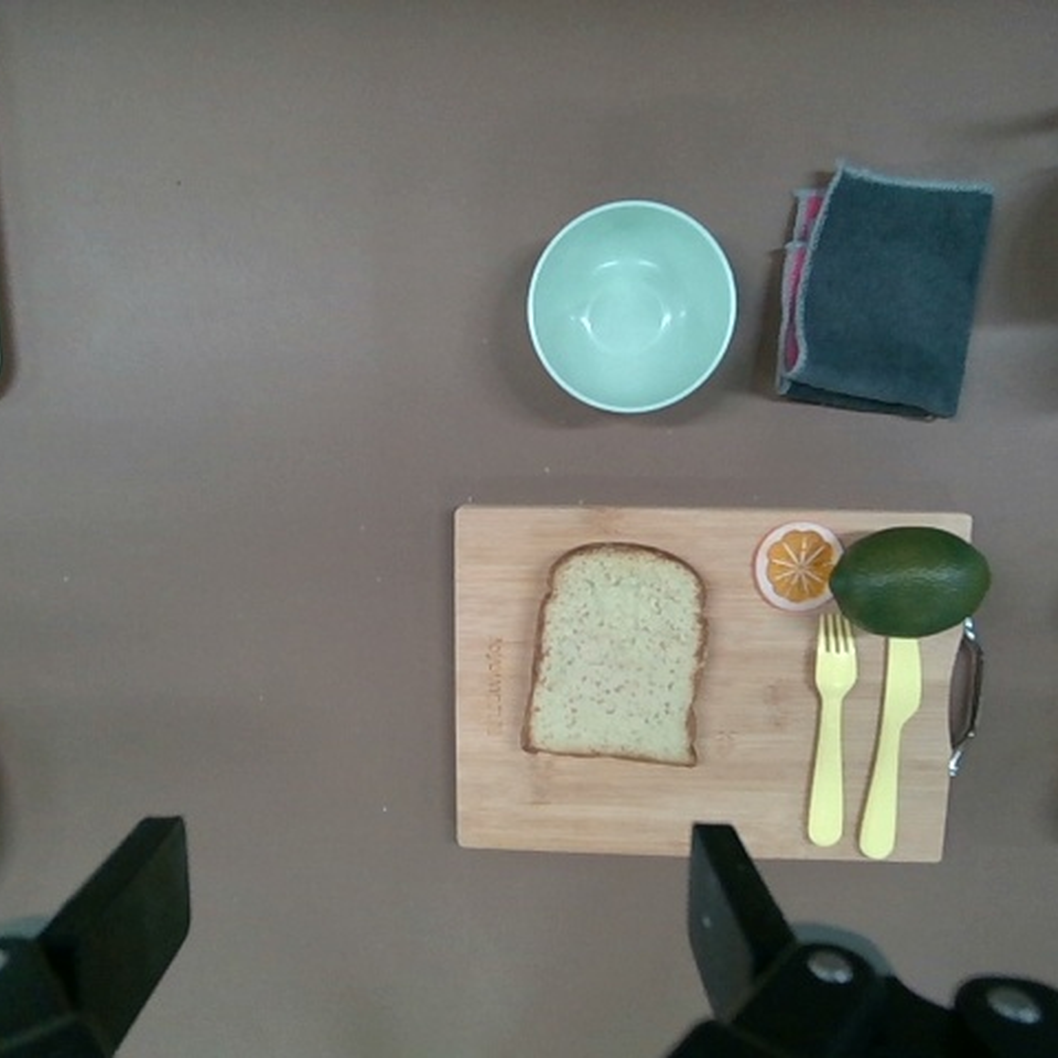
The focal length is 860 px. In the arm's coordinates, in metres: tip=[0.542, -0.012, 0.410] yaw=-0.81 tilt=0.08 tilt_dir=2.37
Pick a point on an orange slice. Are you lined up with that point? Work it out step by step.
Orange slice: at (794, 560)
Going straight down, the gripper lands at: (530, 550)
Offset right in the picture ≈ 0.169 m
Offset up in the picture ≈ -0.007 m
Picture right, in the arm's axes = (cos(yaw), sin(yaw)) = (cos(-0.81), sin(-0.81)) = (0.689, -0.724)
Picture up, in the arm's axes = (-sin(yaw), cos(yaw)) = (0.724, 0.689)
Move = offset right * picture right + offset up * picture up = 0.169 * (0.689, -0.724) + (-0.007) * (0.724, 0.689) = (0.111, -0.127) m
Goal = tip + move = (0.542, -0.012) + (0.111, -0.127) = (0.653, -0.139) m
Length of the move = sqrt(0.111^2 + (-0.127)^2) = 0.169 m
Lined up (within 0.02 m)? 0.169 >= 0.02, so no
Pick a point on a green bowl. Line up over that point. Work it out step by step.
Green bowl: at (633, 296)
Going straight down, the gripper lands at: (530, 550)
Offset right in the picture ≈ 0.067 m
Offset up in the picture ≈ 0.160 m
Picture right, in the arm's axes = (cos(yaw), sin(yaw)) = (cos(-0.81), sin(-0.81)) = (0.689, -0.724)
Picture up, in the arm's axes = (-sin(yaw), cos(yaw)) = (0.724, 0.689)
Move = offset right * picture right + offset up * picture up = 0.067 * (0.689, -0.724) + 0.160 * (0.724, 0.689) = (0.162, 0.062) m
Goal = tip + move = (0.542, -0.012) + (0.162, 0.062) = (0.704, 0.050) m
Length of the move = sqrt(0.162^2 + 0.062^2) = 0.173 m
Lined up already (within 0.02 m)? 0.173 >= 0.02, so no
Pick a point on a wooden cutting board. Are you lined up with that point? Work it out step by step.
Wooden cutting board: at (545, 803)
Going straight down, the gripper lands at: (530, 550)
Offset right in the picture ≈ 0.008 m
Offset up in the picture ≈ -0.177 m
Picture right, in the arm's axes = (cos(yaw), sin(yaw)) = (cos(-0.81), sin(-0.81)) = (0.689, -0.724)
Picture up, in the arm's axes = (-sin(yaw), cos(yaw)) = (0.724, 0.689)
Move = offset right * picture right + offset up * picture up = 0.008 * (0.689, -0.724) + (-0.177) * (0.724, 0.689) = (-0.123, -0.128) m
Goal = tip + move = (0.542, -0.012) + (-0.123, -0.128) = (0.419, -0.140) m
Length of the move = sqrt((-0.123)^2 + (-0.128)^2) = 0.178 m
Lined up (within 0.02 m)? 0.178 >= 0.02, so no
